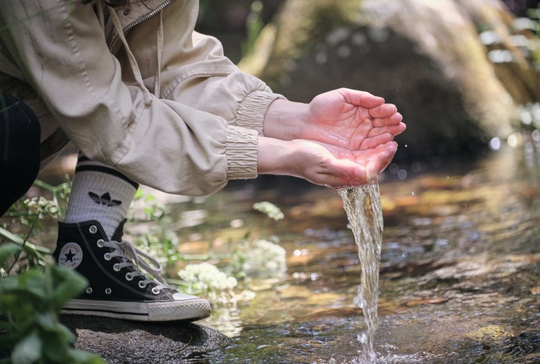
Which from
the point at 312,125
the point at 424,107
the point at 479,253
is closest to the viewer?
the point at 312,125

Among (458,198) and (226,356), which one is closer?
(226,356)

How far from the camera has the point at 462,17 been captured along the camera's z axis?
6.61m

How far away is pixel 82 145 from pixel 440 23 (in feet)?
16.5

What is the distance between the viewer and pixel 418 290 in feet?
7.64

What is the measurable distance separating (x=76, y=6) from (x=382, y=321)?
1230 millimetres

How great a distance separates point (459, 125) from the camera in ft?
19.2

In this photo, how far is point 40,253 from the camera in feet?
7.88

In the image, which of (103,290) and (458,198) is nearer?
(103,290)

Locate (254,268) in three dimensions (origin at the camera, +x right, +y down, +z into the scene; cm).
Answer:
(-7, 37, 291)

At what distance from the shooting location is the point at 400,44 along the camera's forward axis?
18.8 feet

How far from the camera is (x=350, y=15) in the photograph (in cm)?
593

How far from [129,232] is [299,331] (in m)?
1.81

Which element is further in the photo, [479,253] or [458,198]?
[458,198]

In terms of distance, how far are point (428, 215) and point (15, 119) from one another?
244 centimetres

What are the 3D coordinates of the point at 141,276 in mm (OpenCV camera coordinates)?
(-362, 265, 1929)

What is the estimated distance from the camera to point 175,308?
188 centimetres

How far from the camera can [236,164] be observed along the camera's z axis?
5.65ft

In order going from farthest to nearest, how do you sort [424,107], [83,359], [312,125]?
[424,107] > [312,125] > [83,359]

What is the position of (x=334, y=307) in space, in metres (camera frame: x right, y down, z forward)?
(0.21, 0.41, 2.25)

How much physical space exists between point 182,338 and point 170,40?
895 mm

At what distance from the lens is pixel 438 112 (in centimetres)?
579

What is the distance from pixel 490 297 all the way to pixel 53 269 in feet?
5.05
